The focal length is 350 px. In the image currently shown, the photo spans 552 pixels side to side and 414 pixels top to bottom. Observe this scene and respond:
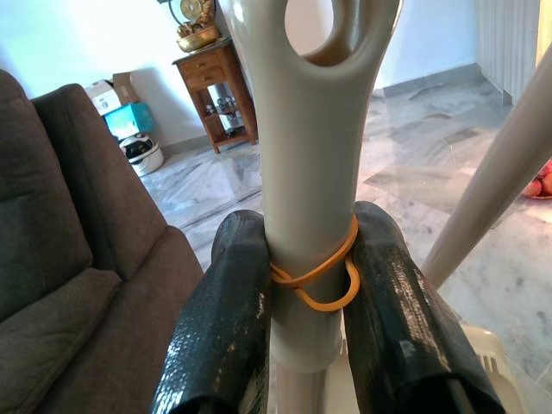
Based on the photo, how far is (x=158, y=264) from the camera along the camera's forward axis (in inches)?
31.82

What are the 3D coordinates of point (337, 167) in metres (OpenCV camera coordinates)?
(0.012, -0.007, 0.067)

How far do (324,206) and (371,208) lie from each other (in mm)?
18

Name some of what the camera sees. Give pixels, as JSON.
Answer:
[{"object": "orange rubber band", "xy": [327, 306]}]

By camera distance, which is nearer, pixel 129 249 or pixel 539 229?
pixel 129 249

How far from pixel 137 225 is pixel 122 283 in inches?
5.11

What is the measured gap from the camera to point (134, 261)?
77.6 cm

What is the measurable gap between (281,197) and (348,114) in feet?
0.067

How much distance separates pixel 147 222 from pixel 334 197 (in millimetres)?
811

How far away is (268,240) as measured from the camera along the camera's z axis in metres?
0.078

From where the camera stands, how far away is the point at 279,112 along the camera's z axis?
0.063 metres

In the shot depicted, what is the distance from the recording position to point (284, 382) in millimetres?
110

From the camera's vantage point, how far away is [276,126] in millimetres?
65

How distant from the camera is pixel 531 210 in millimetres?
1141

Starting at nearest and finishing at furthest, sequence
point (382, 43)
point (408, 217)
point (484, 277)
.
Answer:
point (382, 43)
point (484, 277)
point (408, 217)

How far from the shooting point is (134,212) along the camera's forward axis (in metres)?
0.795

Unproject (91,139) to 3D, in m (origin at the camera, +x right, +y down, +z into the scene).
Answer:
(-0.396, -0.141, 0.753)
